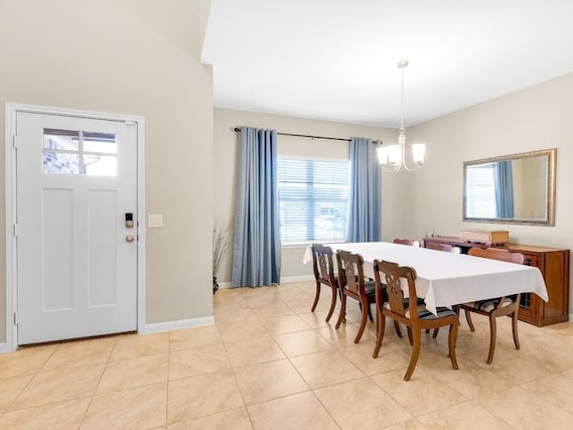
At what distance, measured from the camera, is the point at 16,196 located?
2617mm

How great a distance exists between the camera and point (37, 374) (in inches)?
90.2

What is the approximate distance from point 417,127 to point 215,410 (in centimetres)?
516

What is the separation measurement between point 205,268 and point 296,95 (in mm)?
2476

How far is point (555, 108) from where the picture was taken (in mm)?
3340

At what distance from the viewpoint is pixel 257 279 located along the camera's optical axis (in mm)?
4605

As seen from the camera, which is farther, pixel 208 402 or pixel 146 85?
pixel 146 85

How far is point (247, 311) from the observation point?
3582mm

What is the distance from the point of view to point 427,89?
368 cm

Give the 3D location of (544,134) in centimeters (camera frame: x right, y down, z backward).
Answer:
(296, -92, -345)

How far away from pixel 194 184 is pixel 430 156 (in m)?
3.85

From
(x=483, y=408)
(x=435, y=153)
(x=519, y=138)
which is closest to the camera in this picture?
(x=483, y=408)

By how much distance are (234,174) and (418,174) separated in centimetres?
316

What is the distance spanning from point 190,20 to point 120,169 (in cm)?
162

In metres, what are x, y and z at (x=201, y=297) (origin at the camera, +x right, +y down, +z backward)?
(-0.88, 0.86, -3.20)

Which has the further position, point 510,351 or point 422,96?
point 422,96

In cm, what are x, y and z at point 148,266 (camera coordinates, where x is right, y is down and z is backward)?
(-135, 50, -300)

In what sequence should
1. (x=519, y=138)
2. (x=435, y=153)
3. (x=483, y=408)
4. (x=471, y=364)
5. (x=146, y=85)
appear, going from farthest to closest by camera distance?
1. (x=435, y=153)
2. (x=519, y=138)
3. (x=146, y=85)
4. (x=471, y=364)
5. (x=483, y=408)

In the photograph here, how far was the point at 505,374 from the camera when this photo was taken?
2222 millimetres

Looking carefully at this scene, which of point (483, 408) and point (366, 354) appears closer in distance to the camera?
point (483, 408)

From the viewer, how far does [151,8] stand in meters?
2.92

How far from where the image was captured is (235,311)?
3.59m

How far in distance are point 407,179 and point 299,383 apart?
4377 mm
